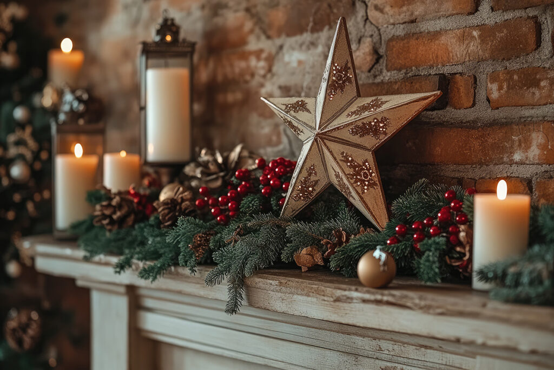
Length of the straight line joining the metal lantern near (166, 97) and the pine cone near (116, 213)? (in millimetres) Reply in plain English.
distance from the metal lantern near (166, 97) to the pine cone near (116, 213) is roughly 246 millimetres
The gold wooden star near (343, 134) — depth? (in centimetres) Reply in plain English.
The depth of the gold wooden star near (343, 134) is 117.3 centimetres.
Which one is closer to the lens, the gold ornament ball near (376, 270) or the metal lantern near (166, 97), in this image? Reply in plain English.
The gold ornament ball near (376, 270) and the metal lantern near (166, 97) differ in depth, and the closer of them is the gold ornament ball.
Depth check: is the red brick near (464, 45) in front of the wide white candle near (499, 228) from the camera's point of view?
No
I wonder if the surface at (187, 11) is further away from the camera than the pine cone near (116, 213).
Yes
